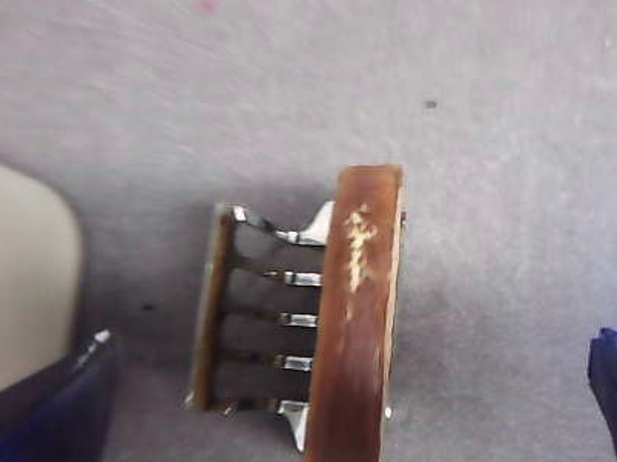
The bread located at (356, 353) within 6 cm of the fingers' ends? Write 1 for yes and 0 for no.
Answer: 1
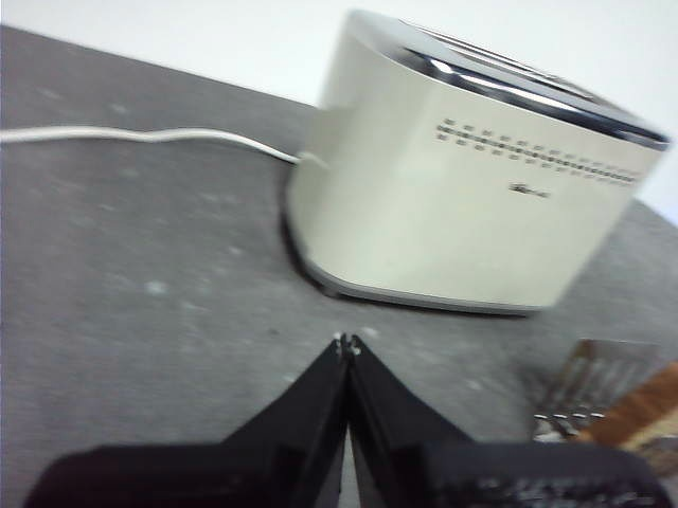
The toaster located at (466, 191) within 50 cm of the fingers' ends? Write 1 for yes and 0 for no.
Answer: 1
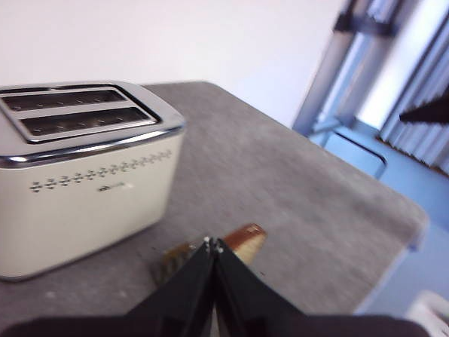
The rack located at (176, 260) within 50 cm of the fingers' ends? Write 1 for yes and 0 for no.
Answer: 1
